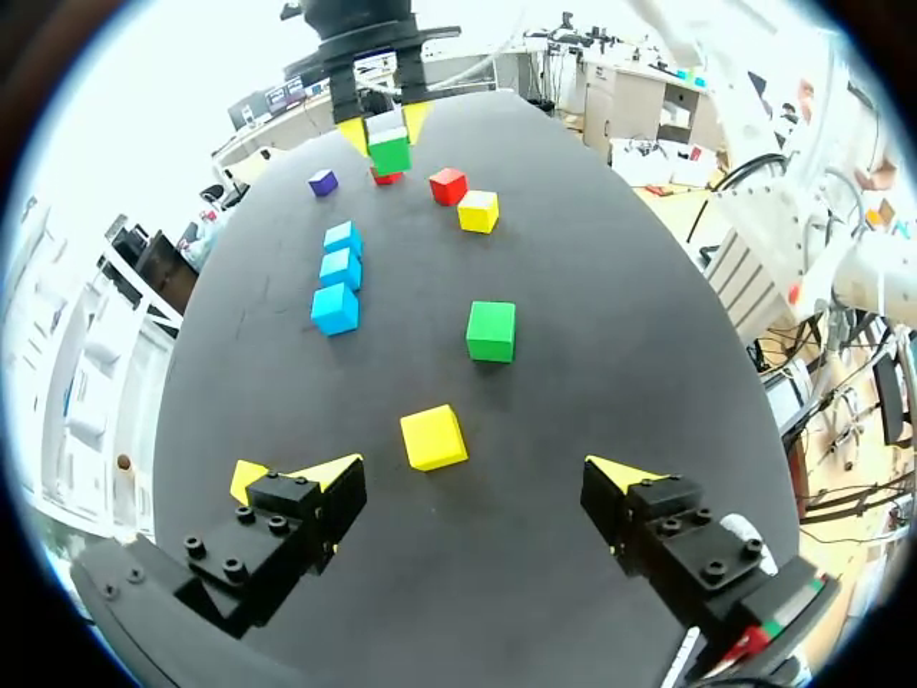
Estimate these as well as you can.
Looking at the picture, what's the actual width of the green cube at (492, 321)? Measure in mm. 29 millimetres wide.
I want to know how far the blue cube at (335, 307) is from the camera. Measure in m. It's about 0.221 metres away.
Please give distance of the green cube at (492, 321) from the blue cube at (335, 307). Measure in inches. Roughly 4.9 inches in a straight line.
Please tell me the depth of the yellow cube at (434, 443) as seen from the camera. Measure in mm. That's 163 millimetres.
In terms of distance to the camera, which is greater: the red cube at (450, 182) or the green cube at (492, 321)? That's the red cube.
